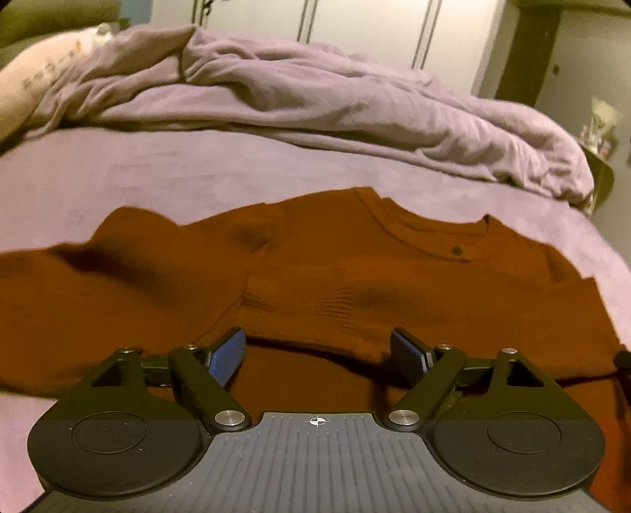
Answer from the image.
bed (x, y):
column 197, row 170
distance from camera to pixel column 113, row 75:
0.39 m
